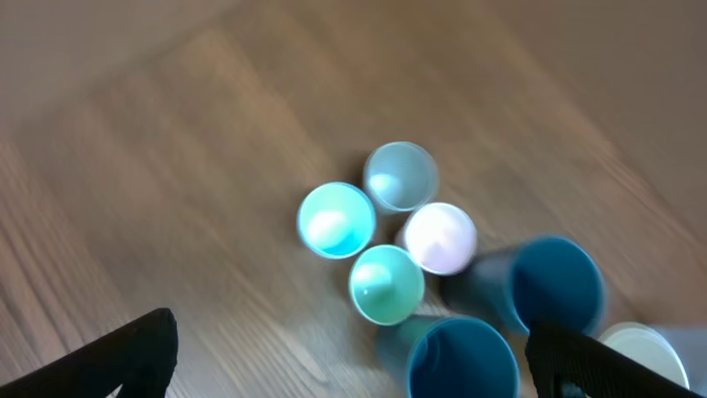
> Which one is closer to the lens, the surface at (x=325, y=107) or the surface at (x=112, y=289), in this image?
surface at (x=112, y=289)
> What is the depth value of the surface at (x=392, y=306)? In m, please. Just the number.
0.380
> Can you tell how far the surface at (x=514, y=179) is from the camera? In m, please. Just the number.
0.512
